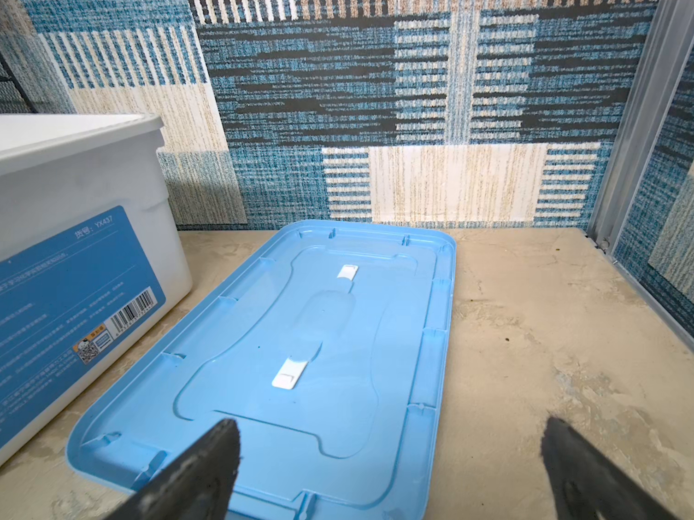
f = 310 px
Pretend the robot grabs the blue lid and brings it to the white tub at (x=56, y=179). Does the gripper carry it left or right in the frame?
Left
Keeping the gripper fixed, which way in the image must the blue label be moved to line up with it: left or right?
Right
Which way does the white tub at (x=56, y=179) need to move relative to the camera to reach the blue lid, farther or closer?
Farther
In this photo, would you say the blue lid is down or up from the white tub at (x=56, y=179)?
Down
